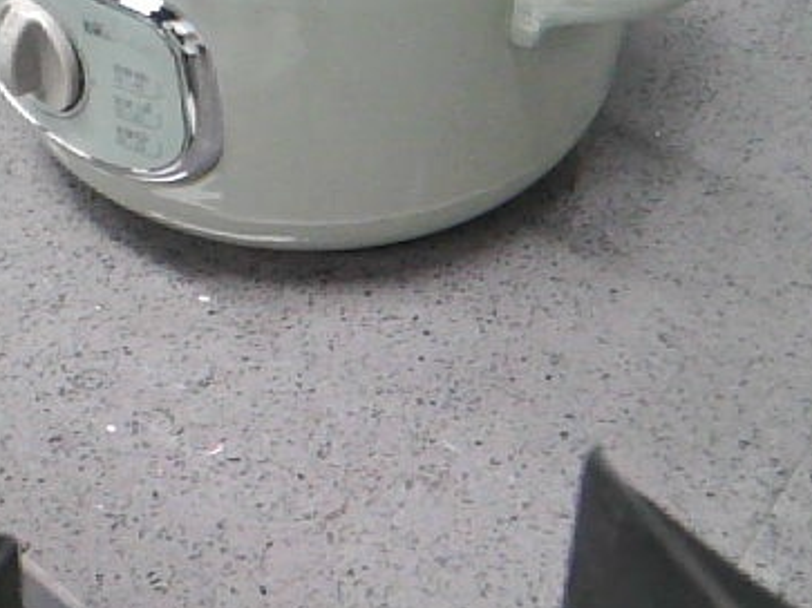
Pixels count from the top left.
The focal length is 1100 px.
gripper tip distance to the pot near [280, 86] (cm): 23.2
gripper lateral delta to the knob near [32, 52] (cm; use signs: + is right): -8.0
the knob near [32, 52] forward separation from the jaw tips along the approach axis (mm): 257
